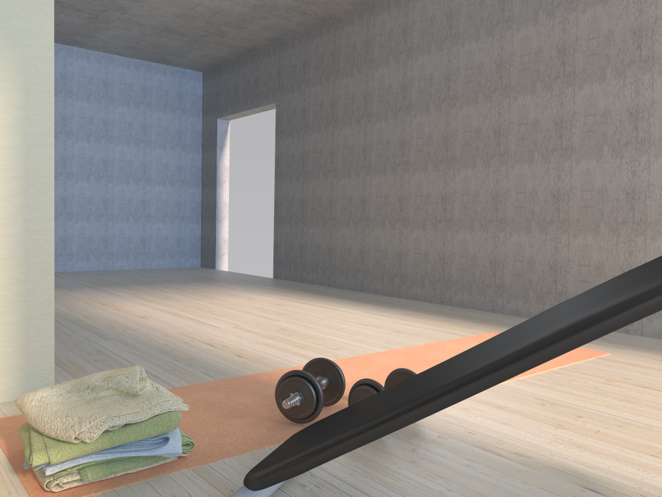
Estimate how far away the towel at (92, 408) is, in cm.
159.8
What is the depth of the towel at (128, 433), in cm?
157.2
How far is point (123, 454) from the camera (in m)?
1.582
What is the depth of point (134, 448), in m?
1.557
